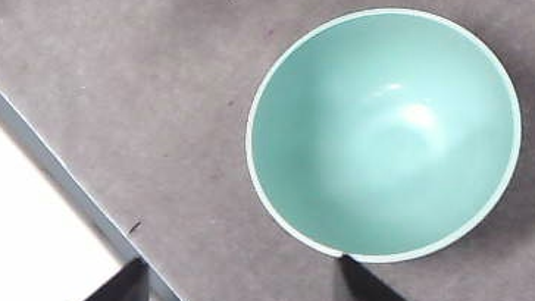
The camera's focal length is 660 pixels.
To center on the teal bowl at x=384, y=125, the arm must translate right.
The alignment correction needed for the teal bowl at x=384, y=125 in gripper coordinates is 7.7 centimetres right and 5.7 centimetres down.
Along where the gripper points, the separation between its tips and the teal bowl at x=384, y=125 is 22.0 centimetres.
